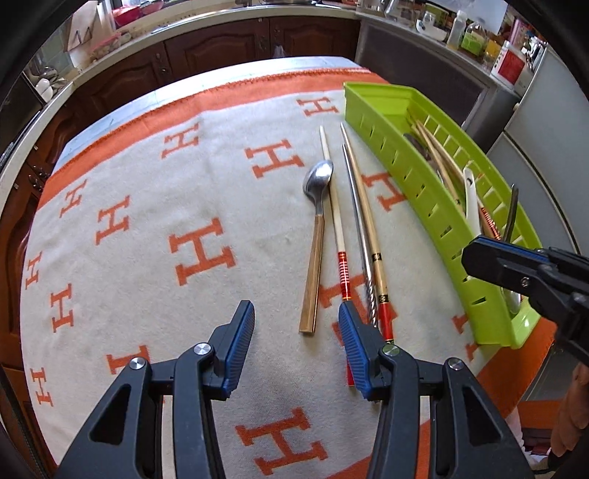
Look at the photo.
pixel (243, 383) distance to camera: 12 centimetres
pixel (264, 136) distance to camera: 22 centimetres
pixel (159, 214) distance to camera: 17 centimetres
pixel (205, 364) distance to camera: 7 centimetres
